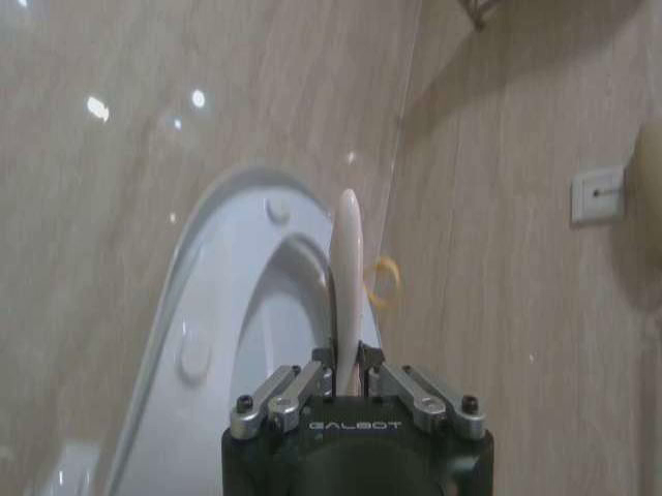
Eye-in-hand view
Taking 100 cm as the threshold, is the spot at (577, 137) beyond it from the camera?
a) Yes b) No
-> b
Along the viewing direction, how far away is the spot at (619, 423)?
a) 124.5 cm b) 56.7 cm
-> b
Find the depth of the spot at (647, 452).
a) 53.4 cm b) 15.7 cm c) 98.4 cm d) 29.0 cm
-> a
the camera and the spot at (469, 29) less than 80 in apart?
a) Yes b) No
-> a
